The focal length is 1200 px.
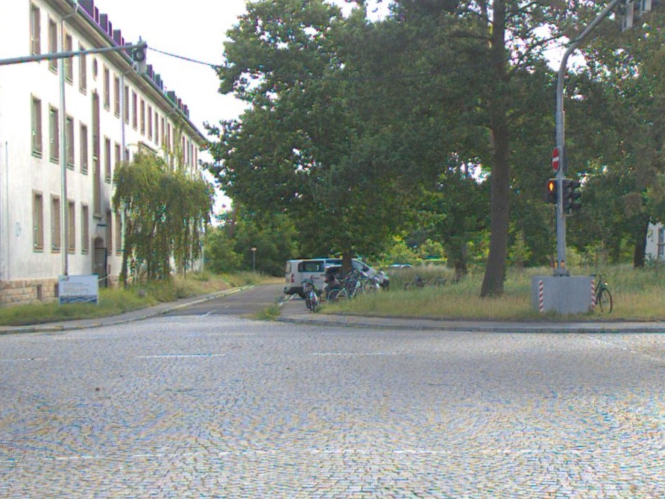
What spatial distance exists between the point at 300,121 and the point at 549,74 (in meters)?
16.6

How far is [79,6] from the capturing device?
2032 inches

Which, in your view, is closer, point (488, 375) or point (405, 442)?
point (405, 442)

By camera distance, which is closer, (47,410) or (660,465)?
(660,465)

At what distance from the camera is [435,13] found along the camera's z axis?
118 feet

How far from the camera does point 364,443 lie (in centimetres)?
1021

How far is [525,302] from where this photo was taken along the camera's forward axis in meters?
36.9

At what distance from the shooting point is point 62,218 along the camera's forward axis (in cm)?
5111

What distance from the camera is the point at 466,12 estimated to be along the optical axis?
3438 centimetres

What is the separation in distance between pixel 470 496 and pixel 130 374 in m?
10.5

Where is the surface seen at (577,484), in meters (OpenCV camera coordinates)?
(1.71, 1.56, 8.29)

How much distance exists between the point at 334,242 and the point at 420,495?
4285 centimetres

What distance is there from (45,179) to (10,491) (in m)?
40.9

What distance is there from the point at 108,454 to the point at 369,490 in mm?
2889

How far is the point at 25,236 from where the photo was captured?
45046 mm

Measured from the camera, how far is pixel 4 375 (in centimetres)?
1806

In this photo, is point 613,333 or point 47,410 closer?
point 47,410

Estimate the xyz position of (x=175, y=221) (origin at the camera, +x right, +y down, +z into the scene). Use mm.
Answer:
(-7776, -1337, 60867)

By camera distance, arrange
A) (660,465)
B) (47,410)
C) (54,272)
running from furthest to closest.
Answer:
(54,272)
(47,410)
(660,465)

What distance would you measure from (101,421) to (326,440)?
293 cm

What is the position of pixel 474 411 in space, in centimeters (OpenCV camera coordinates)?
(146, 159, 1236)

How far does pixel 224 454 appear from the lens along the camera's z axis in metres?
9.78

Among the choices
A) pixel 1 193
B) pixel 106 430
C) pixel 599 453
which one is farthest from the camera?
pixel 1 193
